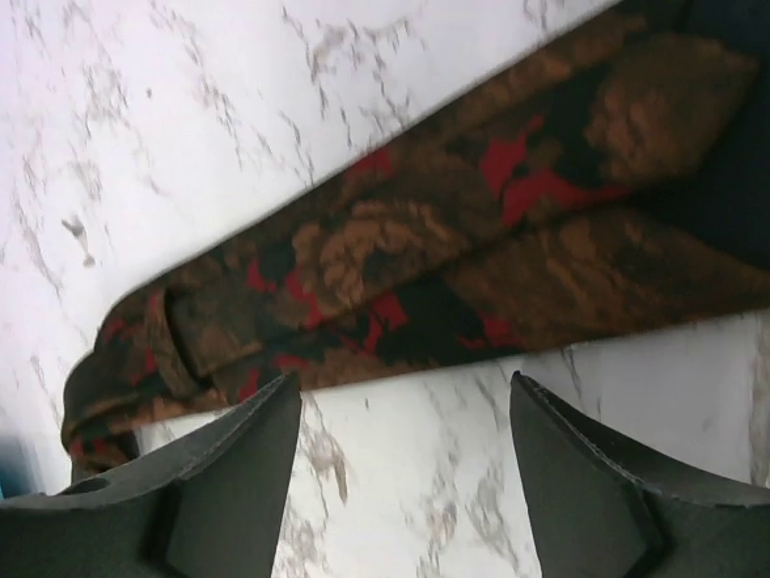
gripper has to go right for the dark brown red-patterned fabric necktie? Reply YES or NO. -> YES
Tool tip moves 10 millimetres along its heading. Still short of the dark brown red-patterned fabric necktie afterwards? Reply YES or NO. -> YES
